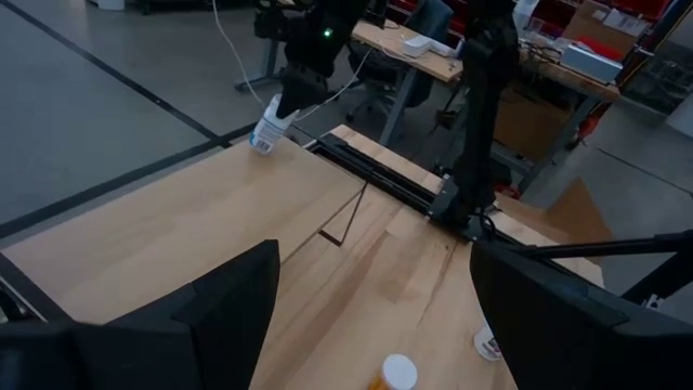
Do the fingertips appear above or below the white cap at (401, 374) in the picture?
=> Above.
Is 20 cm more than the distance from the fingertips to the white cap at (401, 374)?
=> No.
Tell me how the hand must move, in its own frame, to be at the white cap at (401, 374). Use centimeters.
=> Right by 5.3 cm, down by 29.5 cm, forward by 23.4 cm.
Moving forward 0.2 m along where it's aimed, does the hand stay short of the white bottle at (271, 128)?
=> Yes.
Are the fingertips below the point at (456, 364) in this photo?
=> No.
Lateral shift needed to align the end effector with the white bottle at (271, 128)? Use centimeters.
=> Left by 12.3 cm.
